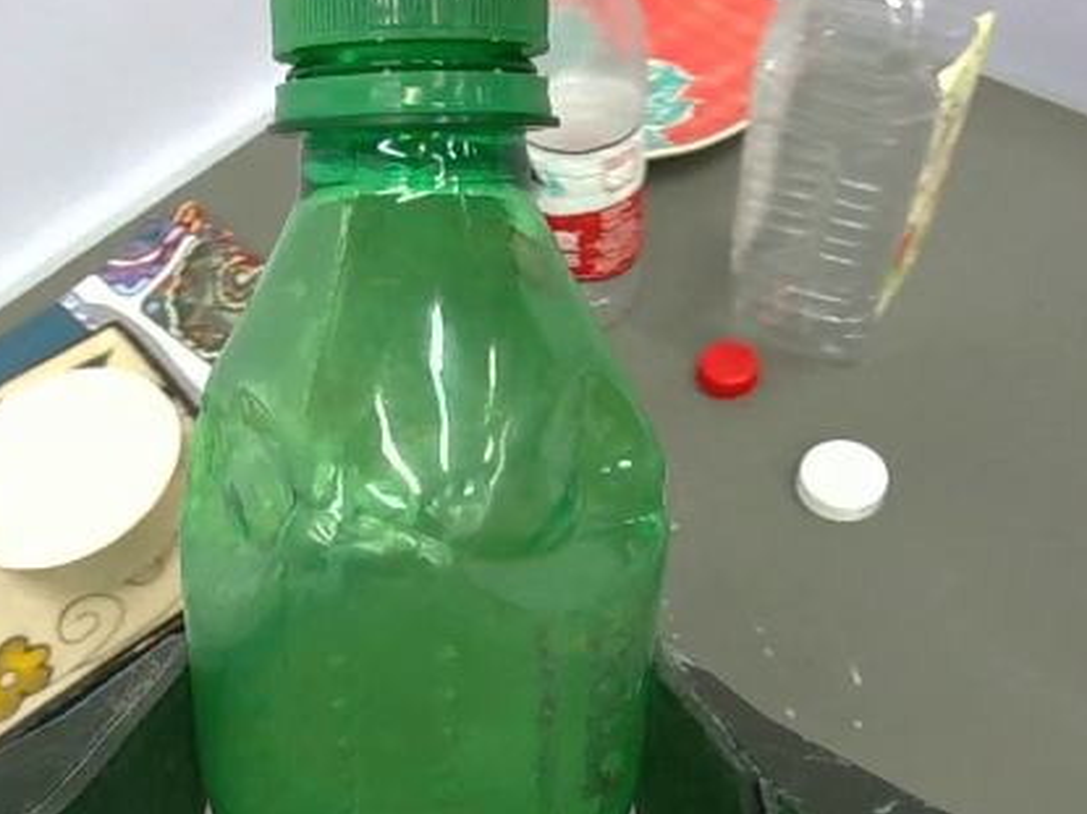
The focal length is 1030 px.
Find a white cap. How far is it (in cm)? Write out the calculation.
Location: (839, 475)
Edges: (797, 480), (889, 480)
Span in the image = 889 - 797 = 92 px
Actual span ~ 4.2 cm
Distance from the camera = focal length * actual span / span in the image = 1030 * 4.2 / 92 = 47.0 cm
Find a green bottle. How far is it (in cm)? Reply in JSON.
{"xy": [428, 524], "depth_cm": 10.2}
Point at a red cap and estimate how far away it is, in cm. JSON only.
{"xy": [729, 367], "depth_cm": 53.3}
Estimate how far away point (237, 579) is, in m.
0.11
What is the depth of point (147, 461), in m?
0.48
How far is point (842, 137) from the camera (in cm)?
43.6
